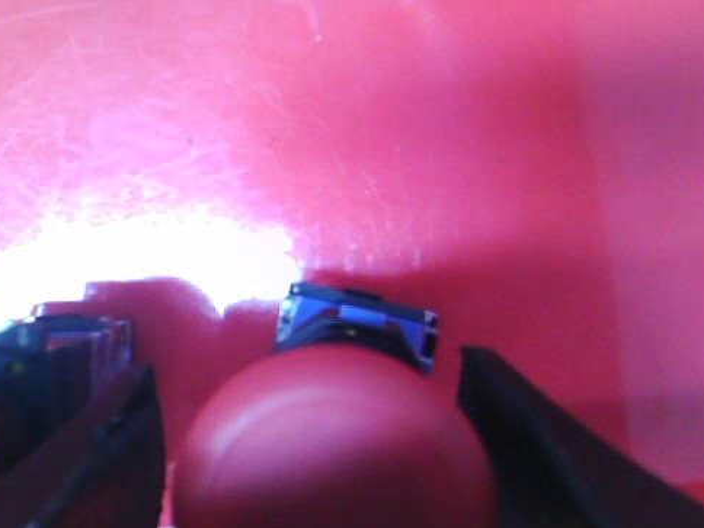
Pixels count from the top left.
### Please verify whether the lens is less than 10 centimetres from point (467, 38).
no

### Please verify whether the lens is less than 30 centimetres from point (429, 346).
yes

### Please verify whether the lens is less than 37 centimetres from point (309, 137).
yes

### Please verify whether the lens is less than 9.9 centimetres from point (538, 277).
no

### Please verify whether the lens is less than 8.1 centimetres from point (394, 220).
no

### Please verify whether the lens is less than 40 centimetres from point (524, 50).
yes

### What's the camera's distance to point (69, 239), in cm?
15.9

